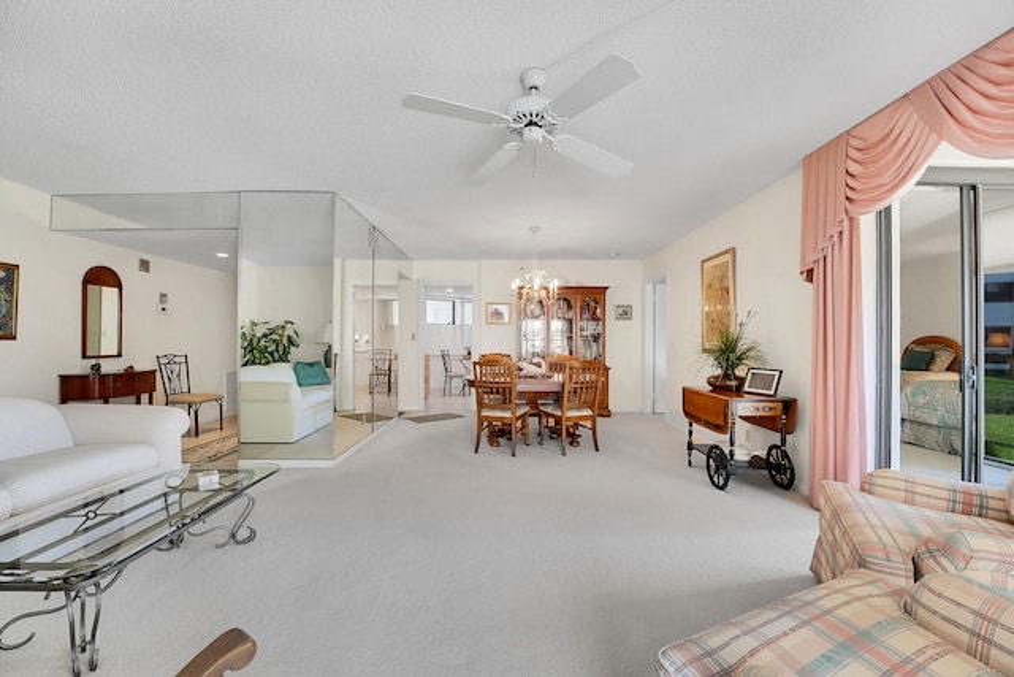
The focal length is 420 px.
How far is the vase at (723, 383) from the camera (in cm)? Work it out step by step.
Edges: (706, 381), (743, 384)
Physical size ≈ 30.8 cm
Size in pixels = √((743 - 706)² + (384 - 381)²) = 37 px
Depth = focal length · physical size / size in pixels = 420 · 30.8 / 37 = 349.6 cm
